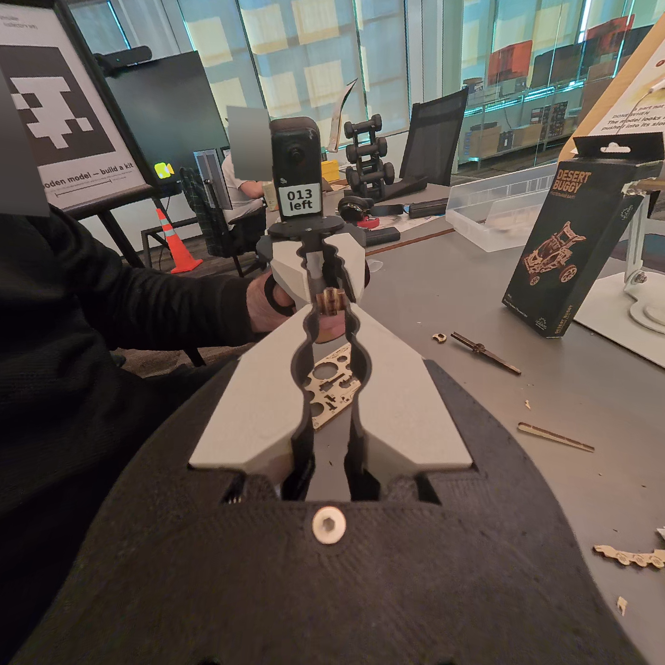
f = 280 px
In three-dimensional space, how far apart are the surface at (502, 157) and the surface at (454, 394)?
6.068 m
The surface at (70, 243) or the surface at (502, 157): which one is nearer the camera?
the surface at (70, 243)
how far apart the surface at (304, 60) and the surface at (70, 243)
5.242 m
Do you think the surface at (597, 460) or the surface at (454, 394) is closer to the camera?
the surface at (454, 394)
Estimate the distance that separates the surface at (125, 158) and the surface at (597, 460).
0.870 m
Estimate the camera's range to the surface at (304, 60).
3.964 m
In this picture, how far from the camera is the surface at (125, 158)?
0.579 m
